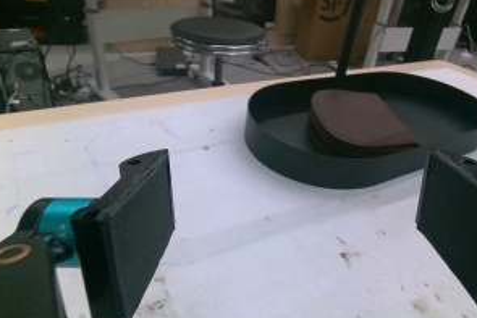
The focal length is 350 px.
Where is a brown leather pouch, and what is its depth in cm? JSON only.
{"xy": [359, 129], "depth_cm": 31.7}
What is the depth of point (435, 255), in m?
0.238
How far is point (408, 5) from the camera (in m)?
2.710
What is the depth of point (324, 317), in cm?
19.0
